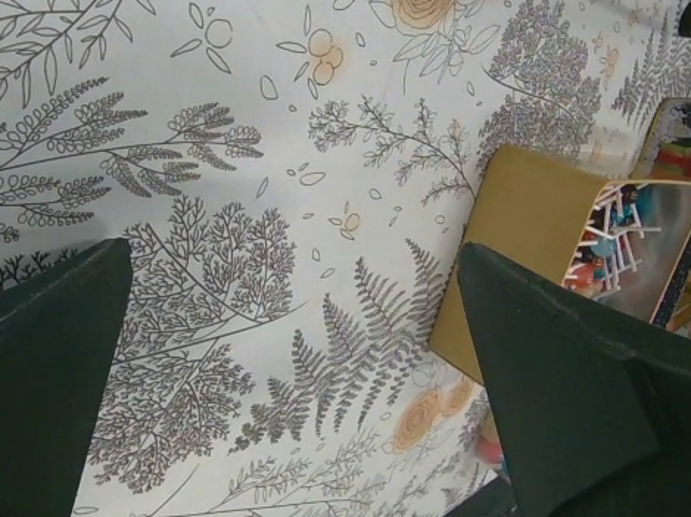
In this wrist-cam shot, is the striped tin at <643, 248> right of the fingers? yes
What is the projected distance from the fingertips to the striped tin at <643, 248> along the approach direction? 13.7 centimetres
